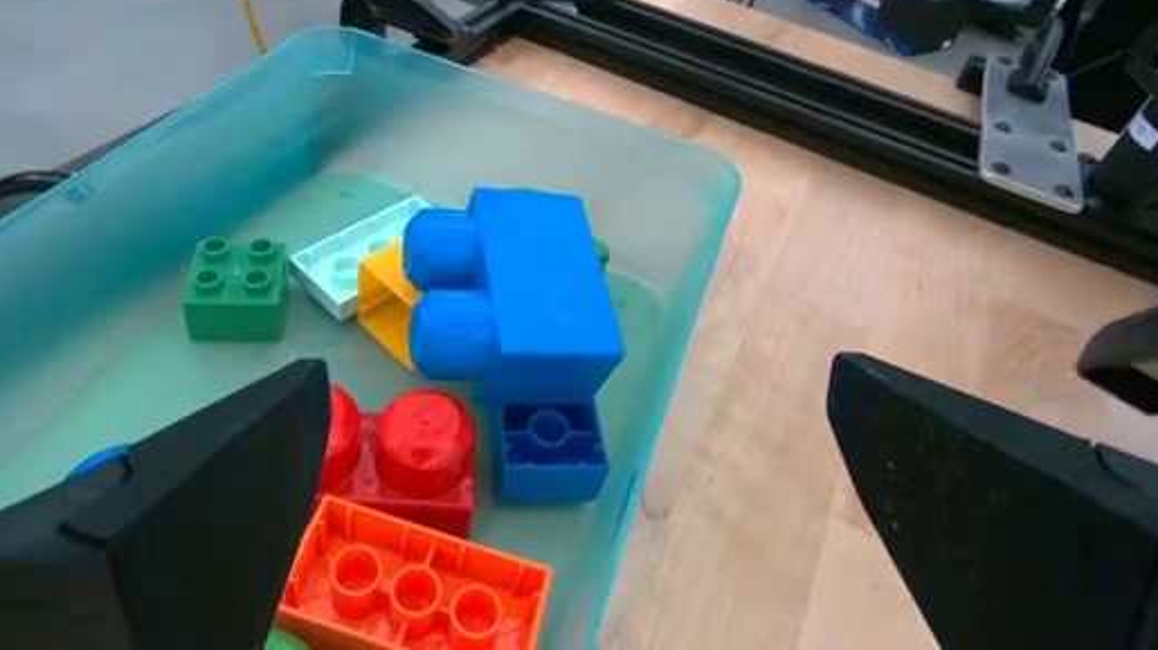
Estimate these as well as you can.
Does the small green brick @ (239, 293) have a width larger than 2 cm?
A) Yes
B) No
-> A
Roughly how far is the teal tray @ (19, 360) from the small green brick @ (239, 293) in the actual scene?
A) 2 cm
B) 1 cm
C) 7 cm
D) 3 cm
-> C
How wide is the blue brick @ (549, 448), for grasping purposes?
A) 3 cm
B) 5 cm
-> A
